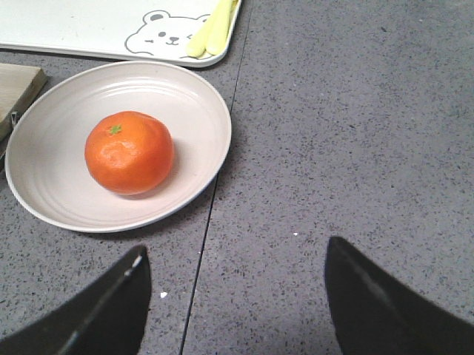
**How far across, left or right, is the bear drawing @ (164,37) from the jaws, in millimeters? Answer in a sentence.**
For the fingers to line up with the bear drawing @ (164,37), the hand should shift 93 mm to the left.

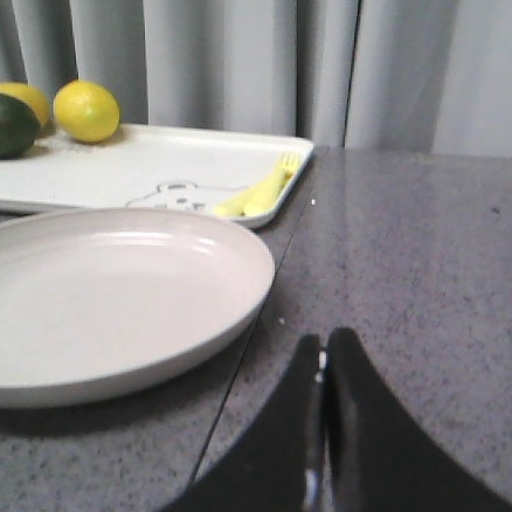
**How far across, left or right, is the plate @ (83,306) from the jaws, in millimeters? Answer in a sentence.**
For the fingers to line up with the plate @ (83,306), the hand should shift 139 mm to the left.

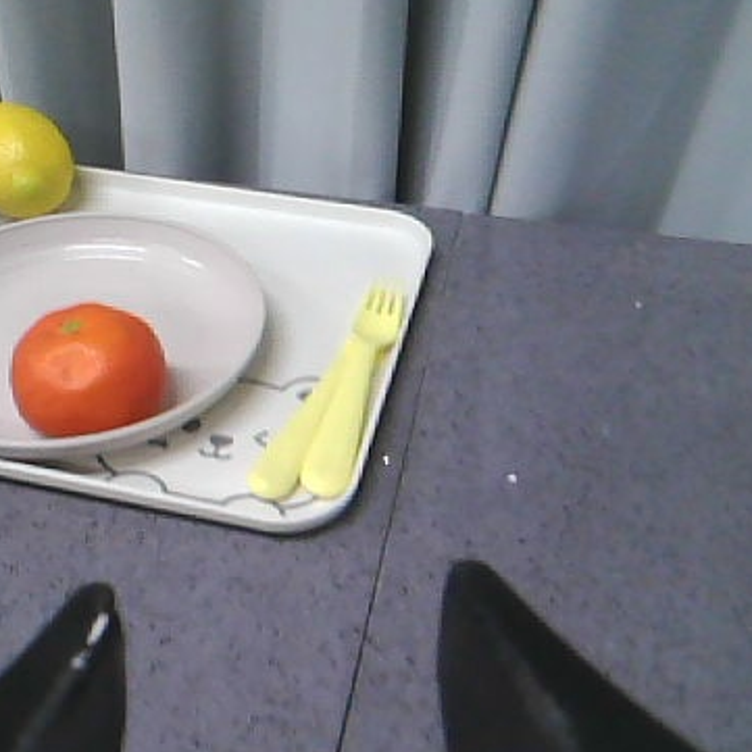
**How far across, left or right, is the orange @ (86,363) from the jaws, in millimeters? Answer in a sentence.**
For the fingers to line up with the orange @ (86,363), the hand should shift 87 mm to the left.

